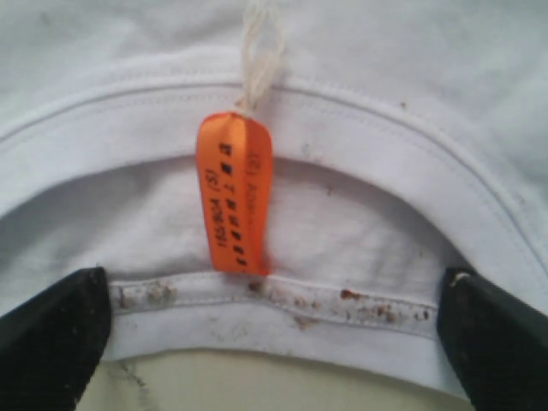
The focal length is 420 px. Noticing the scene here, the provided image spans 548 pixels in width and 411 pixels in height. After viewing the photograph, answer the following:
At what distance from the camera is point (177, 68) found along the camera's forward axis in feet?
0.338

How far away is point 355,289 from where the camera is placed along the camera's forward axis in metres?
0.118

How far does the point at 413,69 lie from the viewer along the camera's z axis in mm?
103

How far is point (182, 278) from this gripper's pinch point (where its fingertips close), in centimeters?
2.8

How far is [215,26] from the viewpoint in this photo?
101 mm

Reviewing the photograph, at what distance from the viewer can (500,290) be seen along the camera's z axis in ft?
0.332

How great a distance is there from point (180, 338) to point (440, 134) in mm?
94

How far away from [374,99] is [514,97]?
34mm

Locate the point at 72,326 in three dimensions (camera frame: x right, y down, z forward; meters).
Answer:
(-0.047, 0.033, 0.100)

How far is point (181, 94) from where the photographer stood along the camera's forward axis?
10.4cm

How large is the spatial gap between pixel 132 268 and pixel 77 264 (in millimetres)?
17

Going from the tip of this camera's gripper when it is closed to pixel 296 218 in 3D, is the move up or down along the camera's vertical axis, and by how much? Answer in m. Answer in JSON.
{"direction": "up", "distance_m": 0.023}

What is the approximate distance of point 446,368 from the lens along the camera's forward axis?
4.82 inches

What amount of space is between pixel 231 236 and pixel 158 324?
45 millimetres

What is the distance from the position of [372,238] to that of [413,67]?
0.045 m

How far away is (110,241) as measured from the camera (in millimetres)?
118

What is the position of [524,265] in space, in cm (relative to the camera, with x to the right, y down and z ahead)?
(6.6, 2.1, 11.2)

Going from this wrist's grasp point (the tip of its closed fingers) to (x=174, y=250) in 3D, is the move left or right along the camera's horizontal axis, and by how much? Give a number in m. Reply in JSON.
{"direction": "left", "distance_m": 0.029}

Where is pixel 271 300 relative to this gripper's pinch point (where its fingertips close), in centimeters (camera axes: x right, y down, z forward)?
(-0.2, 0.1, 0.1)

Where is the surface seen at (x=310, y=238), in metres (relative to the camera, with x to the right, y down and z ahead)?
(0.010, 0.014, 0.115)

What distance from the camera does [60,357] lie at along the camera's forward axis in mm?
95
